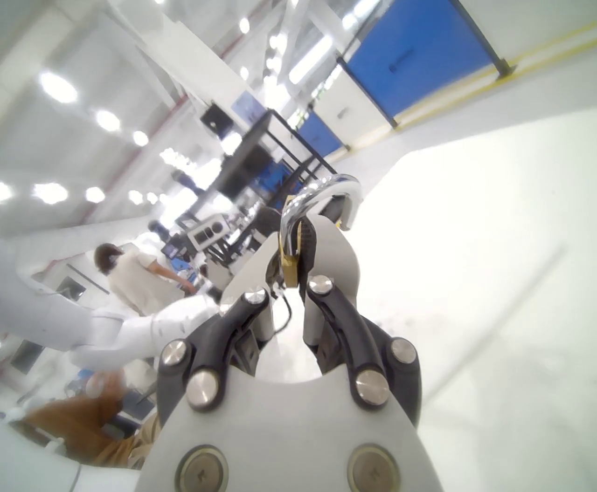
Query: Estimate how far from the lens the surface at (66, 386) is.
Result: 3.88 m
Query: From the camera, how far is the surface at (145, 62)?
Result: 3.59 m
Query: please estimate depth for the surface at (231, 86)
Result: 3.25 m
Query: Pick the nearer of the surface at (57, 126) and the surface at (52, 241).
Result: The surface at (57, 126)
